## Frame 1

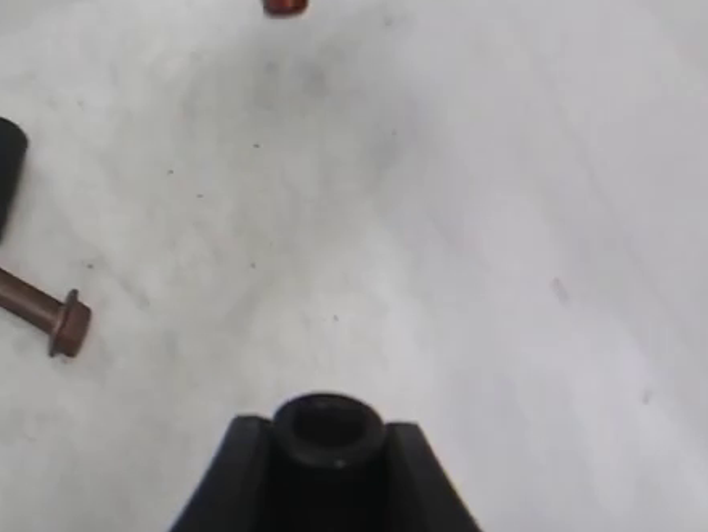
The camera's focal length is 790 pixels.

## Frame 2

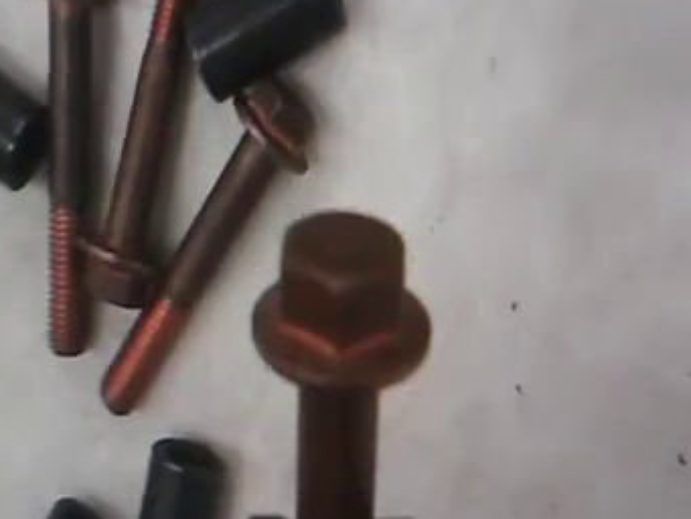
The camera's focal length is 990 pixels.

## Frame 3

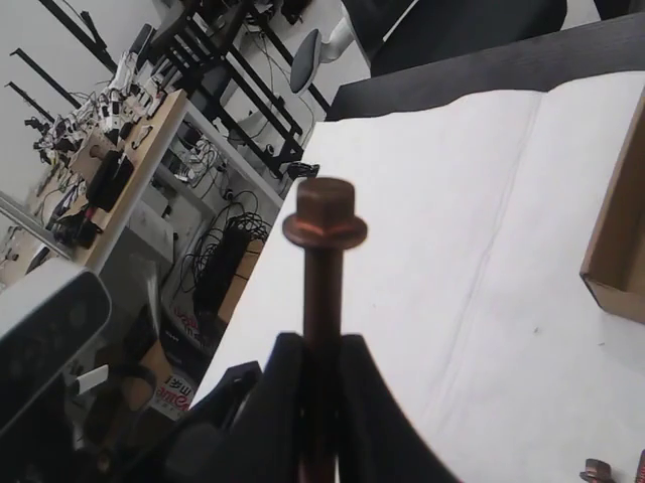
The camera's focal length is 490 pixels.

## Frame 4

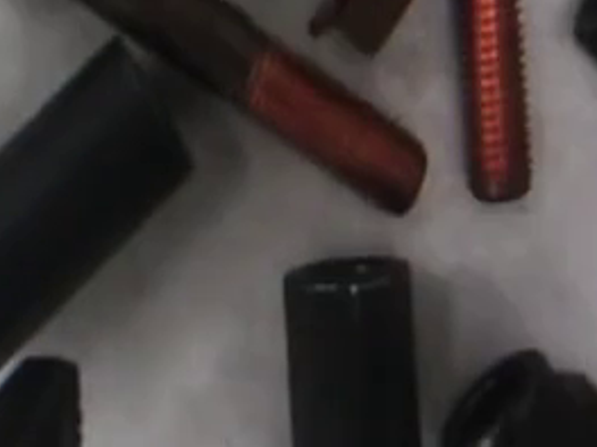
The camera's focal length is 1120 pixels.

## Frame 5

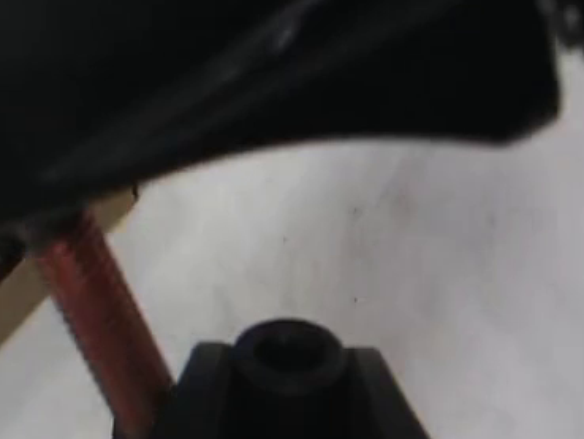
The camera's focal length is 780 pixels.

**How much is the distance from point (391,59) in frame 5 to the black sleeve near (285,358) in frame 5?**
approximately 2.1 inches

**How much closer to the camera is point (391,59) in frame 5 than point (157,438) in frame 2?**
6.1 inches

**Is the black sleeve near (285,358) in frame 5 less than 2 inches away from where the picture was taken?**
no

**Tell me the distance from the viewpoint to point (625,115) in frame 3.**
approximately 15.4 inches

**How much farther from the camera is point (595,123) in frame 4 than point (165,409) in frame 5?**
2.1 inches

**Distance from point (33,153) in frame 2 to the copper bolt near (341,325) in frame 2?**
approximately 6.1 inches

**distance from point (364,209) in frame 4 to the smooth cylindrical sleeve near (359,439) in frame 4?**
approximately 1.2 inches

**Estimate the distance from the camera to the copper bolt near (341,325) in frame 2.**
approximately 3.5 inches

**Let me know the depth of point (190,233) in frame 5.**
approximately 13.7 inches

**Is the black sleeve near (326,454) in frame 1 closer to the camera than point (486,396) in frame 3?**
yes

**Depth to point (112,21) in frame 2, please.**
approximately 8.6 inches

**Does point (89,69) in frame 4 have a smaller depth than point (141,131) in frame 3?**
yes

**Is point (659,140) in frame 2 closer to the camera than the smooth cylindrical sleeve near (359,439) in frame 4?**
no

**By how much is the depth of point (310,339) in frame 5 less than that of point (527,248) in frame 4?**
1.6 inches

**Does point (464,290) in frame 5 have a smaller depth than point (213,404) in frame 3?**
no

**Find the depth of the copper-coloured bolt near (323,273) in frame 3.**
approximately 3.9 inches

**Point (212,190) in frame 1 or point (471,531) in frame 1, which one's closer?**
point (471,531) in frame 1

